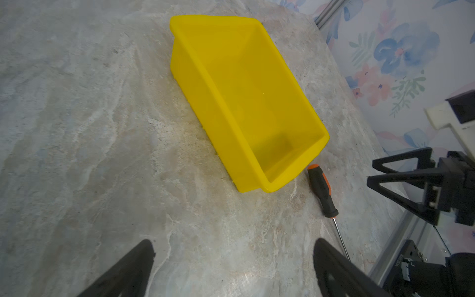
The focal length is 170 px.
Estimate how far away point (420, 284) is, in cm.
34.0
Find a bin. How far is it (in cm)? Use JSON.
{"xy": [263, 126], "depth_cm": 31.6}
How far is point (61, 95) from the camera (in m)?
0.191
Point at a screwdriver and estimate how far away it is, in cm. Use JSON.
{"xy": [319, 182], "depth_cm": 31.3}
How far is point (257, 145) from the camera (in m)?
0.296
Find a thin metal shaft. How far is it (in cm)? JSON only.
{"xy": [334, 218], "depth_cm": 33.1}
